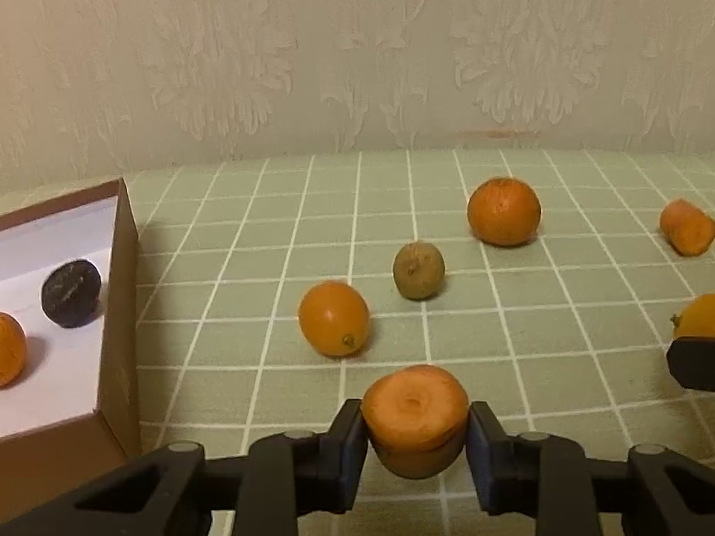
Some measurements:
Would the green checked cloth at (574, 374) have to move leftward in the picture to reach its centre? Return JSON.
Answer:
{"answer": "yes"}
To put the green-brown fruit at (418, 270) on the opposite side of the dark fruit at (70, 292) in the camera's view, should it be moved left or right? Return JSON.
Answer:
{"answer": "left"}
